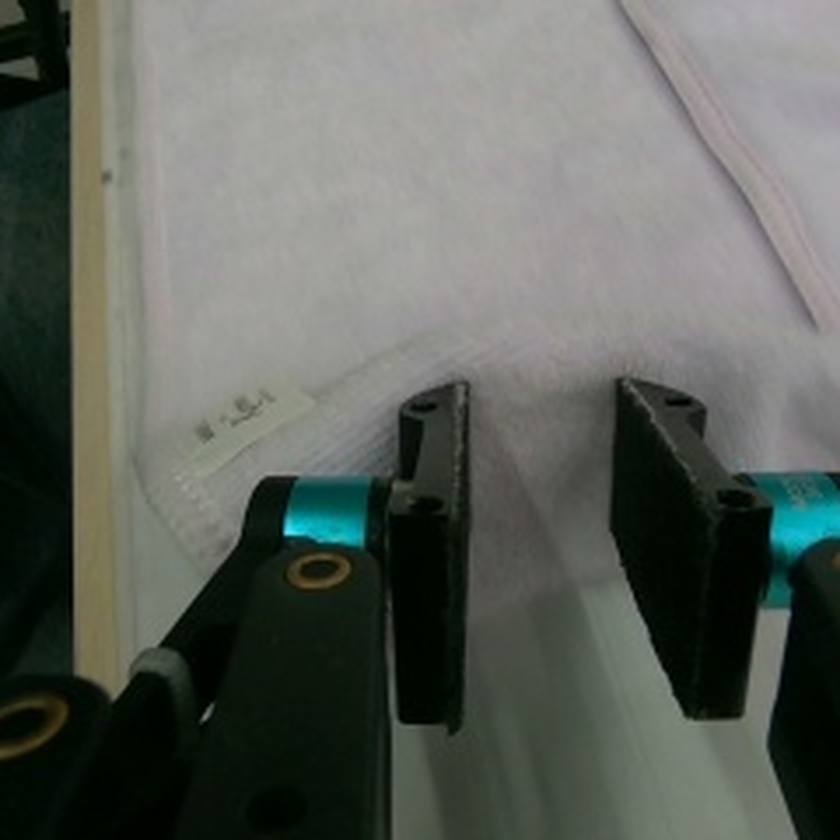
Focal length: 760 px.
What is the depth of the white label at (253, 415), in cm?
12.1
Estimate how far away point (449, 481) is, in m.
0.079
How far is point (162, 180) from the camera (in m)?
0.168
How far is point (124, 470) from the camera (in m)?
0.134
